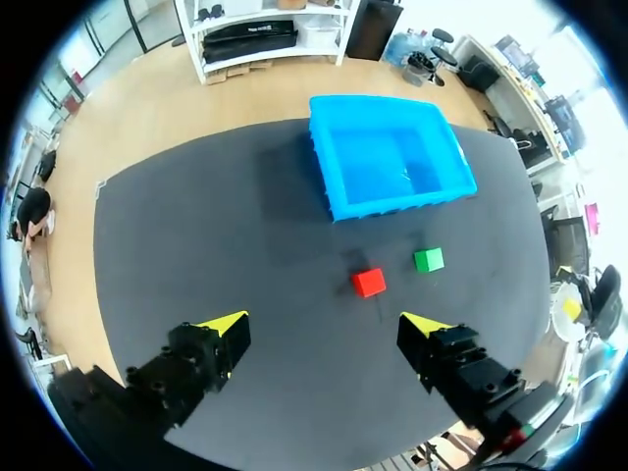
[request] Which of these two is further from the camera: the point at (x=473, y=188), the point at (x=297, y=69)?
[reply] the point at (x=297, y=69)
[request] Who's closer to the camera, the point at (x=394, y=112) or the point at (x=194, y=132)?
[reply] the point at (x=394, y=112)
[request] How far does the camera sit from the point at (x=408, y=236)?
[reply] roughly 287mm
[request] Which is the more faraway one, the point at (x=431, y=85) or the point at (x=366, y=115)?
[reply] the point at (x=431, y=85)
